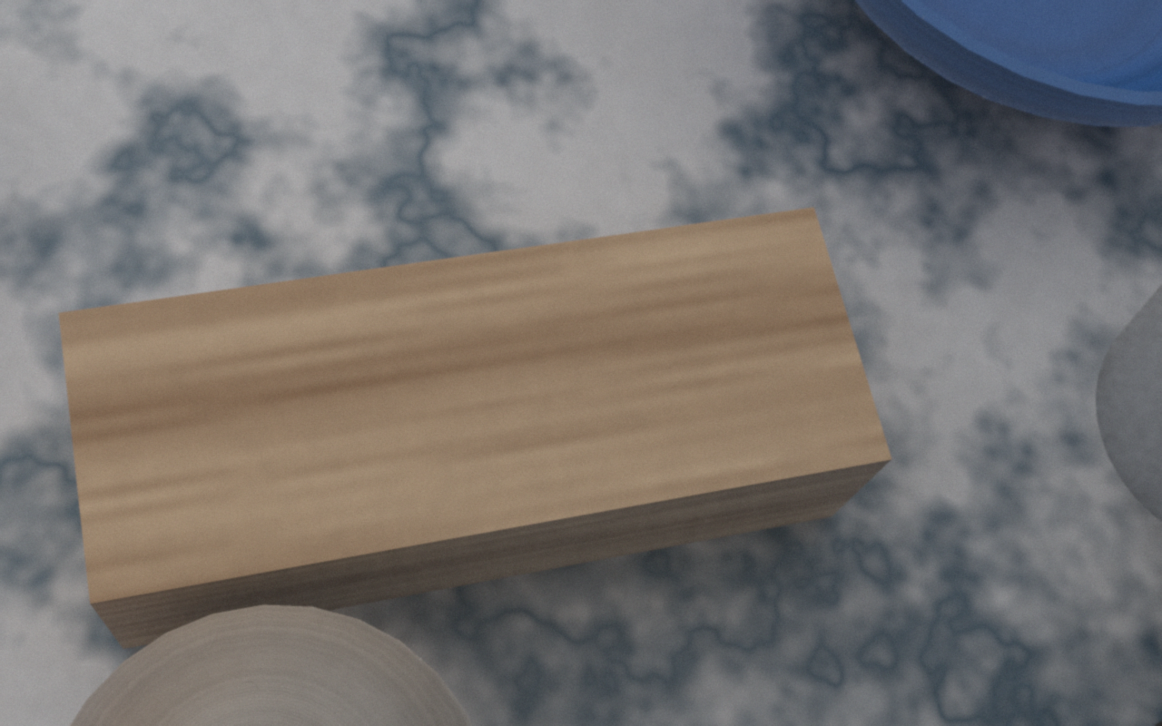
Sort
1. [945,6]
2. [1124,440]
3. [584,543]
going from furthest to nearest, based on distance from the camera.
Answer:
[945,6]
[1124,440]
[584,543]

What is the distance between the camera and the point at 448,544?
0.241 meters

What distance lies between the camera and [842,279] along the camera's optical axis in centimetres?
30.7

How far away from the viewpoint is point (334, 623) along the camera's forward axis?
216mm

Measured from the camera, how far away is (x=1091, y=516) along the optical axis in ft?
0.966

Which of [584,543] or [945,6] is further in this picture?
[945,6]

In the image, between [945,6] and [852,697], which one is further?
[945,6]

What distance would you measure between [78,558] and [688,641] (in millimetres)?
111

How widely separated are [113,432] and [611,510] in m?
0.081

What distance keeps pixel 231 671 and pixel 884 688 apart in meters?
0.129

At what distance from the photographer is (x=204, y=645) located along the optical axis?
0.207 meters

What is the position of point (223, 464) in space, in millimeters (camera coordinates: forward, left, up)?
(238, 57, -16)

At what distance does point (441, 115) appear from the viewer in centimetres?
30.8

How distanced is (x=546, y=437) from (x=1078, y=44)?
168 millimetres

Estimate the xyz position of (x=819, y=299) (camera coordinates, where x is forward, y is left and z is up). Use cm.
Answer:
(26.4, -4.2, 1.1)

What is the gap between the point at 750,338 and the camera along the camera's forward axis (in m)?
0.259

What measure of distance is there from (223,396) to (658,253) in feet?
0.259

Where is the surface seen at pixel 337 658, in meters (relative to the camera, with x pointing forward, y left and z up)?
(0.207, 0.034, -0.041)

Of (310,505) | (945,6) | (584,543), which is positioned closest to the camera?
(310,505)

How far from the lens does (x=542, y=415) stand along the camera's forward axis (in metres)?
0.249

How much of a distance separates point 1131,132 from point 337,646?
219 mm

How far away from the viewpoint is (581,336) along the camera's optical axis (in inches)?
10.04
